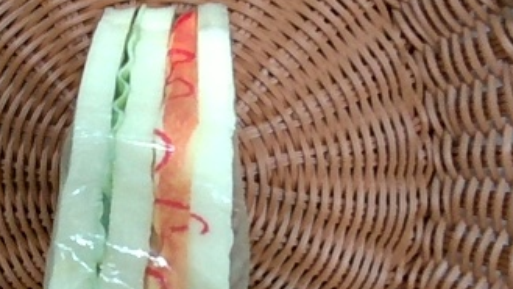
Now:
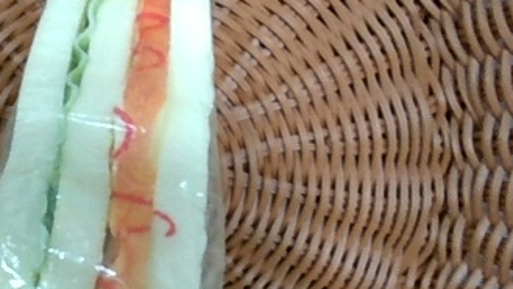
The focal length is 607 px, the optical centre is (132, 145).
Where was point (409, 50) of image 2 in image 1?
[396, 77]
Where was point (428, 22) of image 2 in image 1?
[412, 53]
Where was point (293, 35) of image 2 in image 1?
[297, 65]
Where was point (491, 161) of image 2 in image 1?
[467, 173]
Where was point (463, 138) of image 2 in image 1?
[444, 152]
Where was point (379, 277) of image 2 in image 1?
[372, 272]
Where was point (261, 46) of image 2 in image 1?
[269, 74]
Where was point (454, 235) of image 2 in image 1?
[436, 236]
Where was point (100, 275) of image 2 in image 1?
[149, 264]
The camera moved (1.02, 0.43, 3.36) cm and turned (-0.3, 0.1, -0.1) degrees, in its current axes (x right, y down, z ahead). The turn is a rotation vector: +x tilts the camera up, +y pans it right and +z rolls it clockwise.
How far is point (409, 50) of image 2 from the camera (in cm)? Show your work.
Same point in image 1: (396, 77)
Lens distortion: small
Without the rotation = (396, 77) rotated by (0.3, -0.1, 0.1) degrees = (395, 74)
Parallax in y = 74 - 50 = 24 px
Pixels from centre = 74 - 145 = -71 px
Depth = (focal length * move down - pixels from centre * move ahead) / parallax = (607 * 0.43 - (-71) * 3.36) / 24 = (261.01 - (-238.56)) / 24 = 499.57 / 24 = 20.8 cm
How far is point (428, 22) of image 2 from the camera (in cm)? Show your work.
Same point in image 1: (412, 53)
Lens distortion: small
Without the rotation = (412, 53) rotated by (0.3, -0.1, 0.1) degrees = (411, 50)
Parallax in y = 50 - 22 = 28 px
Pixels from centre = 50 - 145 = -95 px
Depth = (focal length * move down - pixels from centre * move ahead) / parallax = (607 * 0.43 - (-95) * 3.36) / 28 = (261.01 - (-319.2)) / 28 = 580.21 / 28 = 20.7 cm
